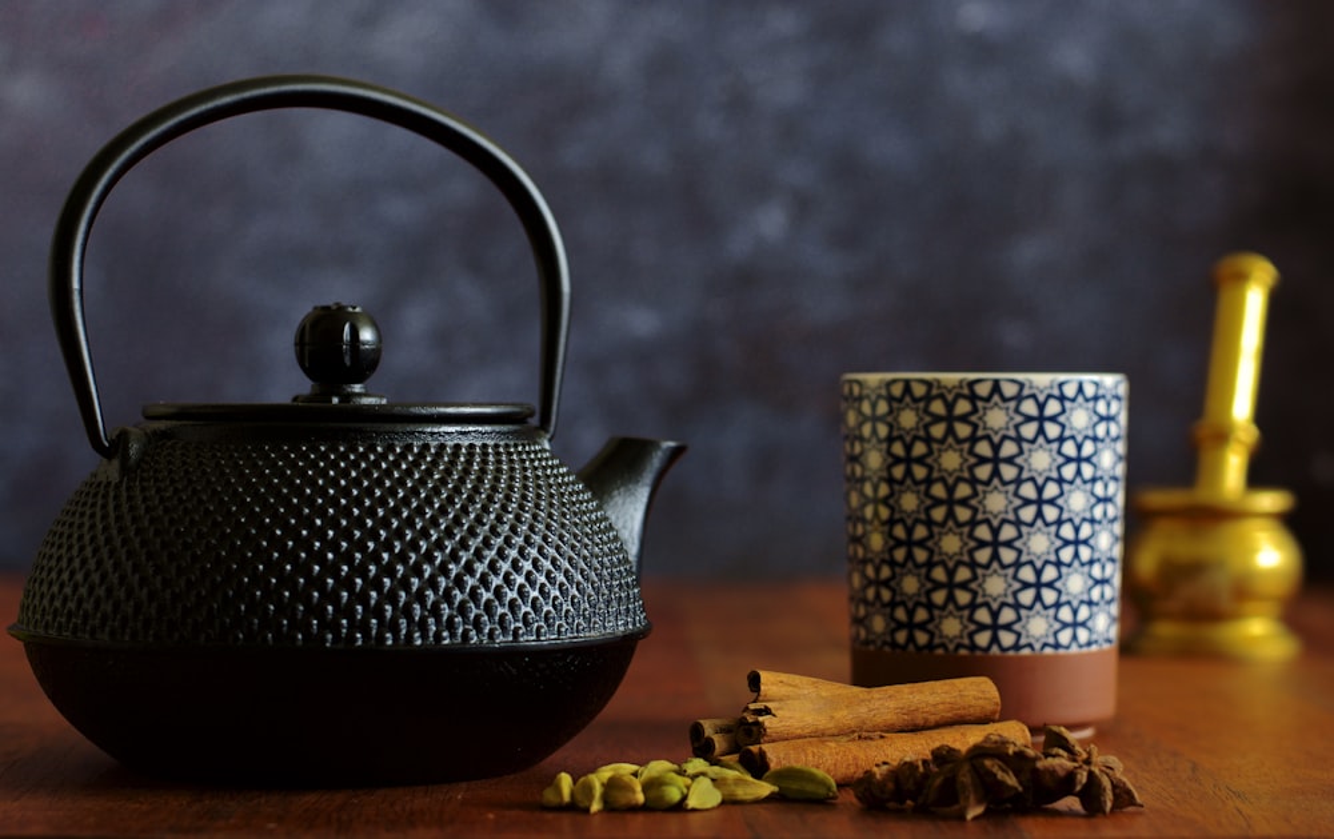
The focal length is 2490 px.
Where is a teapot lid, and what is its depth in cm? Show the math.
Location: (342, 383)
Endpoints: (144, 407), (534, 410)
Size in the image = √((534 − 144)² + (410 − 407)²) = 390 px
Physical size ≈ 9.2 cm
Distance = focal length × physical size ÷ size in the image = 2490 × 9.2 ÷ 390 = 58.7 cm
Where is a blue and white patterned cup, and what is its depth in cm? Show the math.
Location: (989, 534)
Endpoints: (951, 374), (1034, 726)
Size in the image = √((1034 − 951)² + (726 − 374)²) = 362 px
Physical size ≈ 9.6 cm
Distance = focal length × physical size ÷ size in the image = 2490 × 9.6 ÷ 362 = 66.0 cm
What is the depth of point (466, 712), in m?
0.557
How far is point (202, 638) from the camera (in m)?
0.544
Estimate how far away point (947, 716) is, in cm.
62.5
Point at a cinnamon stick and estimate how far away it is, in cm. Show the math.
Location: (871, 747)
Endpoints: (743, 763), (1026, 731)
Size in the image = √((1026 − 743)² + (763 − 731)²) = 285 px
Physical size ≈ 6.8 cm
Distance = focal length × physical size ÷ size in the image = 2490 × 6.8 ÷ 285 = 59.4 cm
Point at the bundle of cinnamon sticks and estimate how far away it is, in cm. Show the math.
Location: (850, 723)
Endpoints: (690, 734), (1026, 726)
Size in the image = √((1026 − 690)² + (734 − 726)²) = 336 px
Physical size ≈ 8.2 cm
Distance = focal length × physical size ÷ size in the image = 2490 × 8.2 ÷ 336 = 60.8 cm
